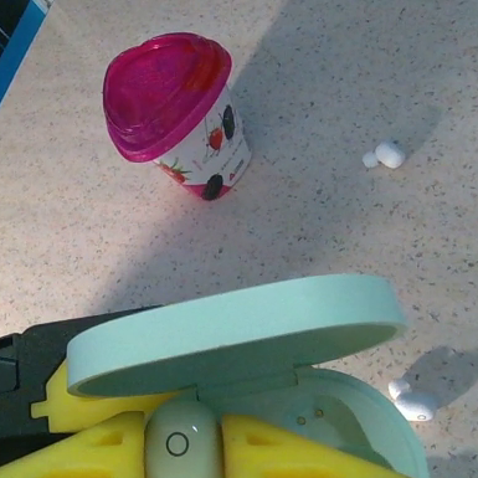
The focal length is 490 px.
Prompt: Leave the leftmost of the two items and take the other. Which one gets taken, the white earbud at (416, 405) or the pink-lidded cup?
Response: The white earbud.

Prompt: If a tool sweeps the pink-lidded cup rightward in the camera image, does the pink-lidded cup get closer to the white earbud at (416, 405)?
Response: Yes.

